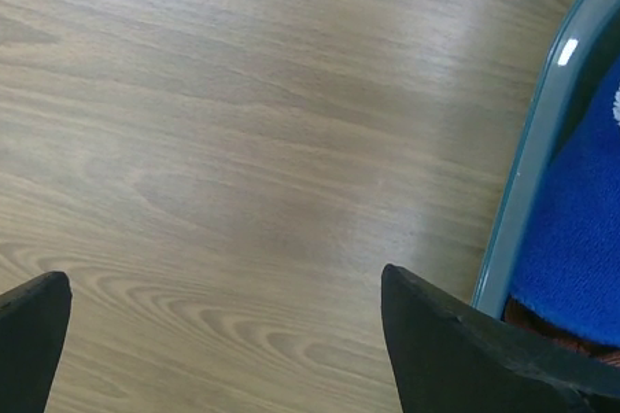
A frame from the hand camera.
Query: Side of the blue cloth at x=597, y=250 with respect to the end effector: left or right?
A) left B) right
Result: B
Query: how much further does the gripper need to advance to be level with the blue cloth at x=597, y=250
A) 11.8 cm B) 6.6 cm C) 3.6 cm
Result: C
